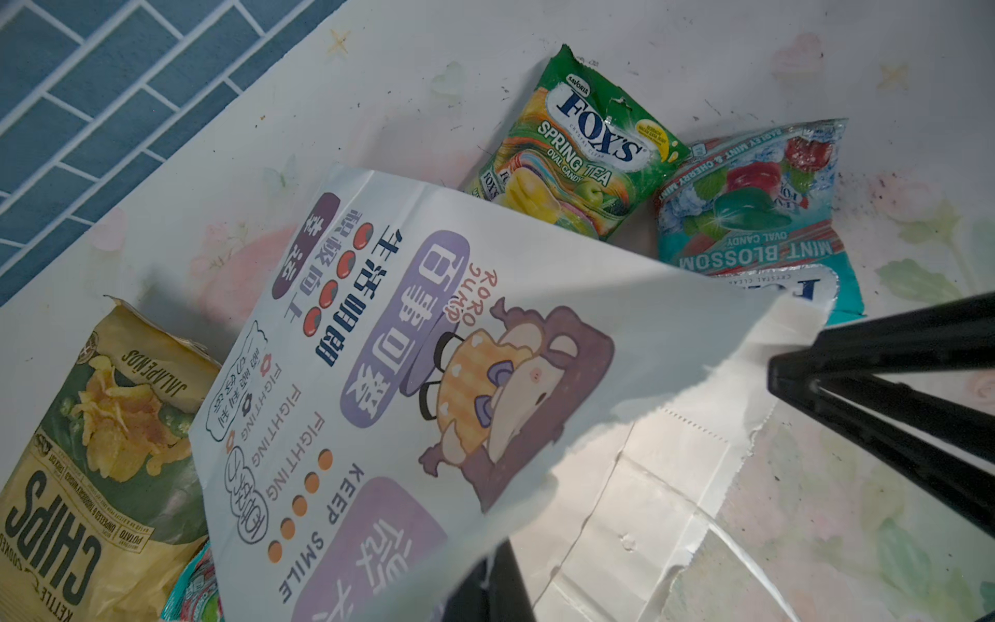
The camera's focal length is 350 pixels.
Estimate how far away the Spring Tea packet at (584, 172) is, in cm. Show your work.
Physical size: about 11.3 cm
Edges: (517, 119), (632, 210)
Size in pixels = sqrt((632 - 517)^2 + (210 - 119)^2) = 147 px
Distance from the camera = focal length * physical size / size in pixels = 350 * 11.3 / 147 = 26.9 cm
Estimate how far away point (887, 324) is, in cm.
12.1
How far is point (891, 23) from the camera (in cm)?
27.5
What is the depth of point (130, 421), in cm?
27.8
